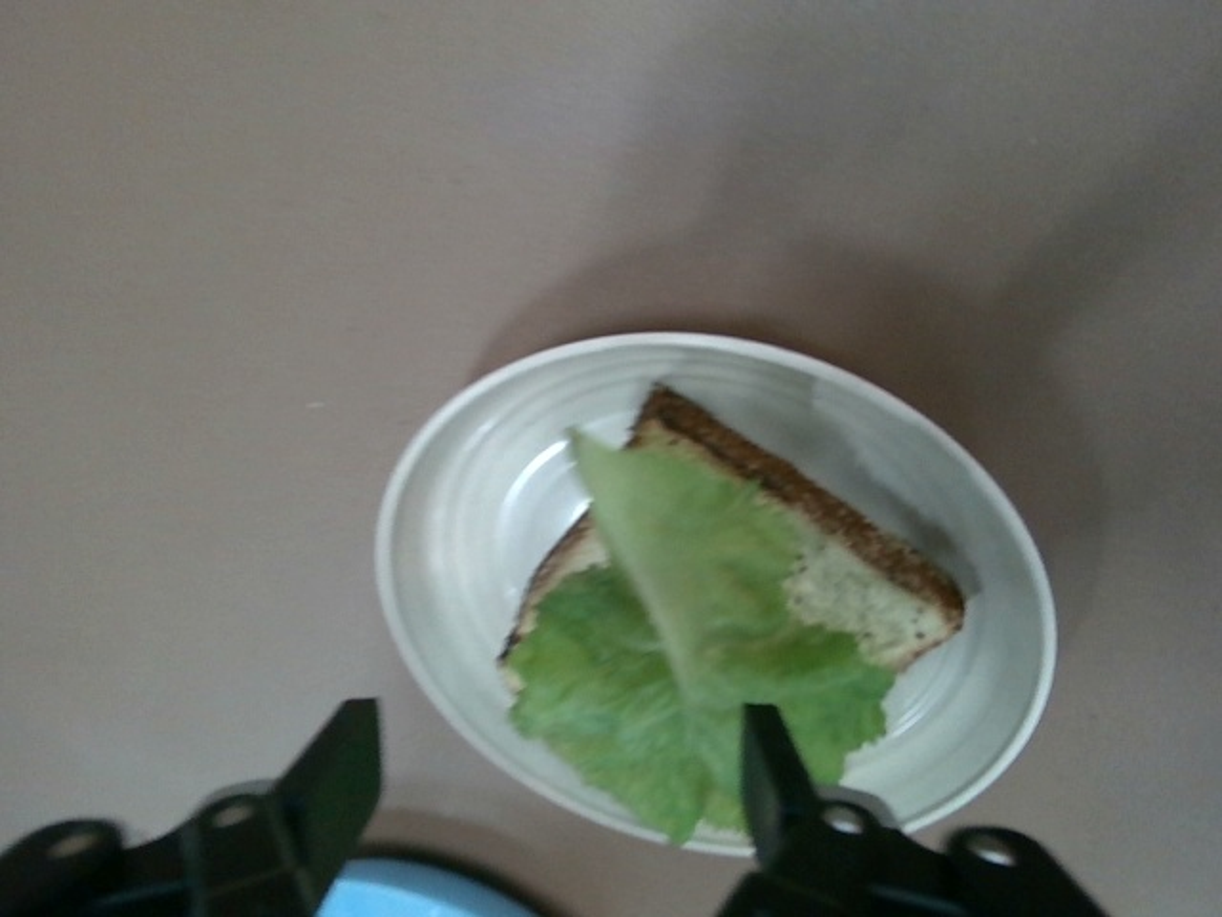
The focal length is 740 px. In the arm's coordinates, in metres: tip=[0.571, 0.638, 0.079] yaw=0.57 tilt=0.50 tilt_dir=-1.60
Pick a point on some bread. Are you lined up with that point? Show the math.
Bread: at (860, 581)
Where the gripper would land: (628, 586)
Gap right in the picture ≈ 0.062 m
Gap up in the picture ≈ 0.003 m
Picture right, in the arm's axes = (cos(yaw), sin(yaw)) = (cos(0.57), sin(0.57)) = (0.842, 0.540)
Picture up, in the arm's axes = (-sin(yaw), cos(yaw)) = (-0.540, 0.842)
Move = gap right × picture right + gap up × picture up = 0.062 × (0.842, 0.540) + 0.003 × (-0.540, 0.842) = (0.051, 0.036) m
Goal = tip + move = (0.571, 0.638) + (0.051, 0.036) = (0.622, 0.674) m
Length of the move = √(0.051² + 0.036²) = 0.062 m
Lined up (within 0.02 m)? 0.062 ≥ 0.02, so no
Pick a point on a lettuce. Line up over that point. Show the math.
Lettuce: at (642, 660)
Where the gripper would land: (628, 586)
Gap right in the picture ≈ 0.006 m
Gap up in the picture ≈ -0.020 m
Picture right, in the arm's axes = (cos(yaw), sin(yaw)) = (cos(0.57), sin(0.57)) = (0.842, 0.540)
Picture up, in the arm's axes = (-sin(yaw), cos(yaw)) = (-0.540, 0.842)
Move = gap right × picture right + gap up × picture up = 0.006 × (0.842, 0.540) + (-0.020) × (-0.540, 0.842) = (0.016, -0.014) m
Goal = tip + move = (0.571, 0.638) + (0.016, -0.014) = (0.587, 0.624) m
Length of the move = √(0.016² + (-0.014)²) = 0.021 m
Lined up to begin with (within 0.02 m)? 0.021 ≥ 0.02, so no
